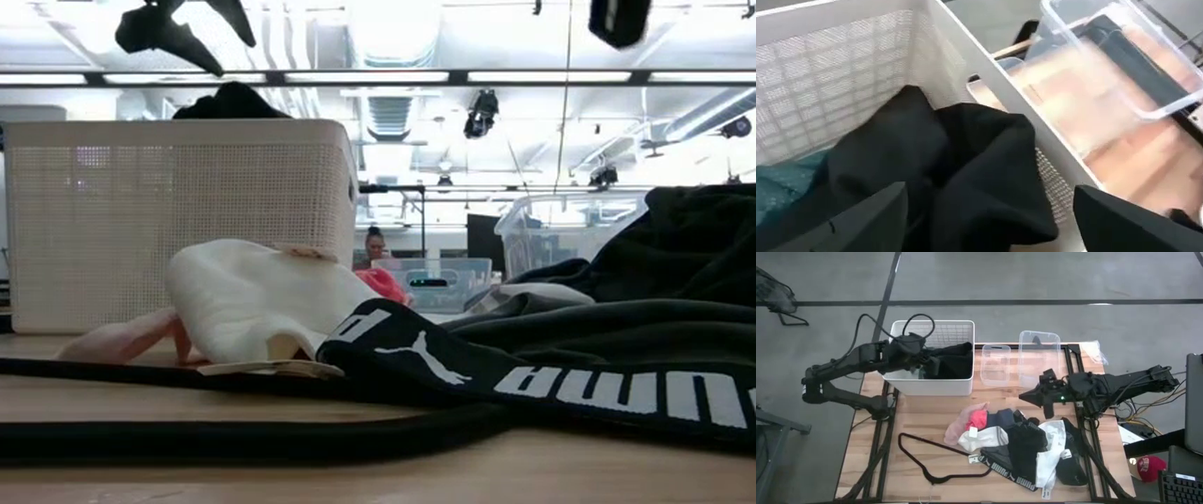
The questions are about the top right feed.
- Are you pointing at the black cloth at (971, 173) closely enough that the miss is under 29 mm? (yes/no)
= no
